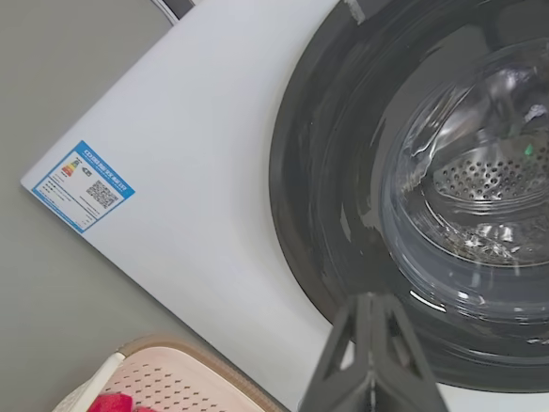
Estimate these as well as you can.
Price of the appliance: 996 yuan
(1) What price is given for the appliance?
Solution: The appliance's price is given as 996 yuan.
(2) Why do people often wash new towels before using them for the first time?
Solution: Washing removes loose lint and leftover finishing chemicals, which helps the towels absorb water better.
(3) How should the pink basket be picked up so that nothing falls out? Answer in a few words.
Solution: By the rim, kept level
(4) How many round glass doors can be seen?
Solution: There is one round glass door.
(5) How far back from the lens is the spot at pixel <86, 242>? [cm] Just the number.
Solution: 61.2
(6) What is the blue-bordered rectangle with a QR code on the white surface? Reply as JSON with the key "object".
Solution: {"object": "label sticker"}
(7) Would you say the basket at <173, 380> lies more than 100 cm from where the camera is?
Solution: no
